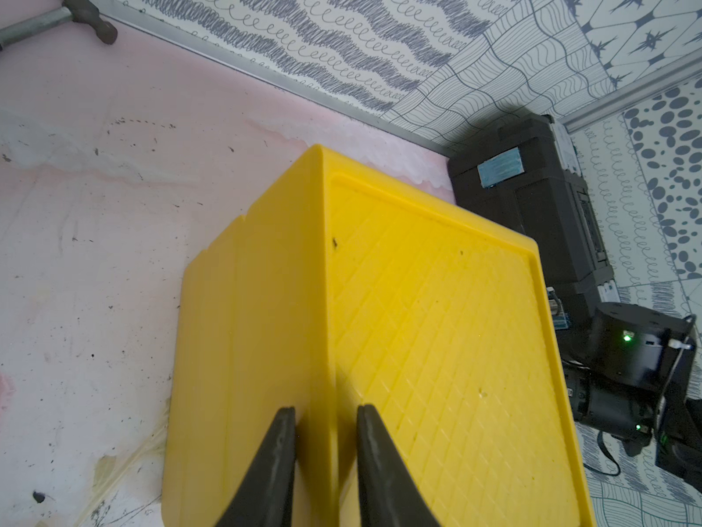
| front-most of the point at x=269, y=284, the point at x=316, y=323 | point at x=316, y=323 |
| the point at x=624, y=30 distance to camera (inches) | 17.6 |
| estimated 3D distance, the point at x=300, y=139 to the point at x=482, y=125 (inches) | 14.9 |
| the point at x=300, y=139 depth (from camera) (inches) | 15.9 |
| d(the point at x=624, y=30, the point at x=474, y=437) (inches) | 23.4 |
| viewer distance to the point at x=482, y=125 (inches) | 23.1 |
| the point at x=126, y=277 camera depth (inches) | 9.3 |
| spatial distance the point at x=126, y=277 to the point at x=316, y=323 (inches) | 9.0 |
